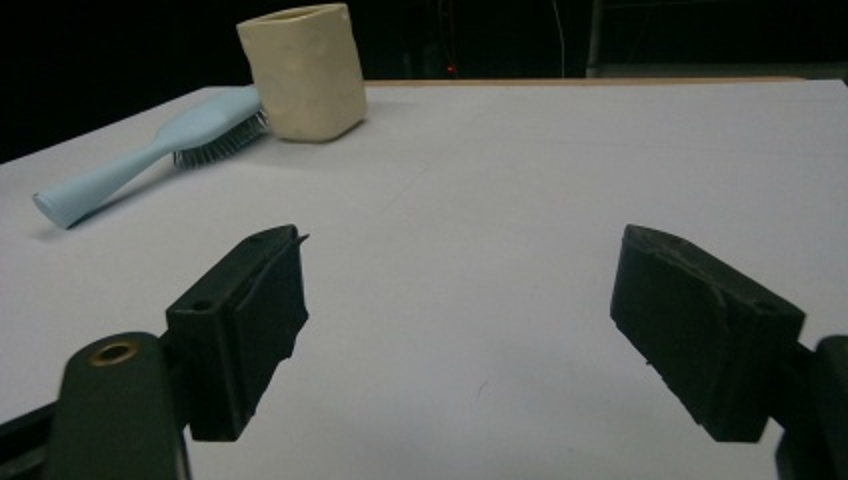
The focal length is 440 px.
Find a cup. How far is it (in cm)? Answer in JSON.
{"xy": [299, 45], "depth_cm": 35.6}
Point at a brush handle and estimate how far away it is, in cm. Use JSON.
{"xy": [75, 197], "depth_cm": 32.7}
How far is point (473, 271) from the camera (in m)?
0.223
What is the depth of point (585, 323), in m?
0.185
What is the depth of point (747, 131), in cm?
31.4
